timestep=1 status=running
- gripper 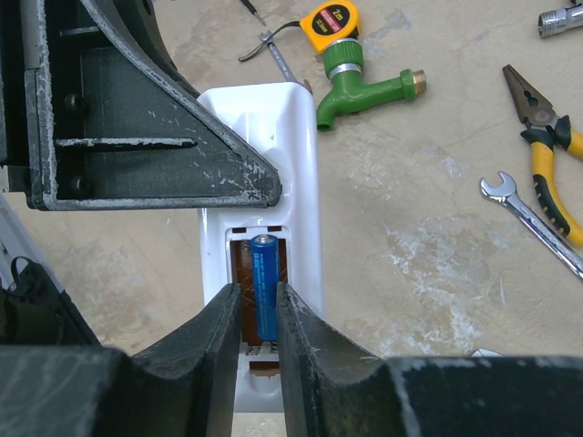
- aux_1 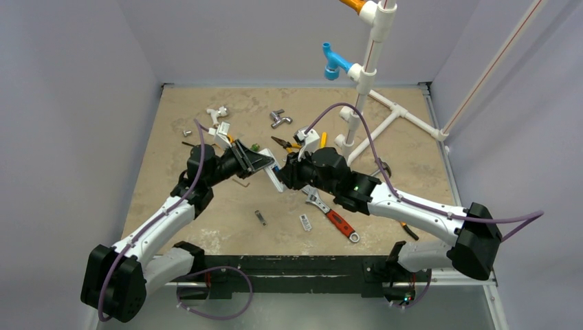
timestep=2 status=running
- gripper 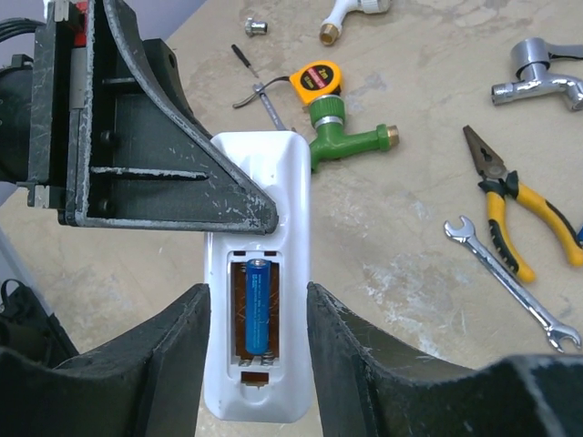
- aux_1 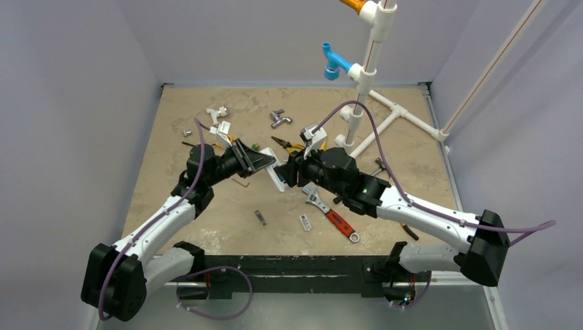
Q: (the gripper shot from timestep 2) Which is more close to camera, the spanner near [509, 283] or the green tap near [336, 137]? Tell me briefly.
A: Should be the spanner.
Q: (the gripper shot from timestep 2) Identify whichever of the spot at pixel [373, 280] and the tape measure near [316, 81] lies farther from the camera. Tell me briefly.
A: It would be the tape measure near [316, 81].
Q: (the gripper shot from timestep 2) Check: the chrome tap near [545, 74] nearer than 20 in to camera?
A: Yep
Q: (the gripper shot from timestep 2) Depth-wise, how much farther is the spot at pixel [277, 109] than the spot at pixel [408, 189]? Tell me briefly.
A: About 3.6 in further away.
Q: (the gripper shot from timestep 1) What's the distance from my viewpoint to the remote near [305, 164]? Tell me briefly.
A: 5.9 in or so.
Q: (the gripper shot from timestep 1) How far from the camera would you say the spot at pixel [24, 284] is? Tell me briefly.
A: I'd estimate 17.6 in.
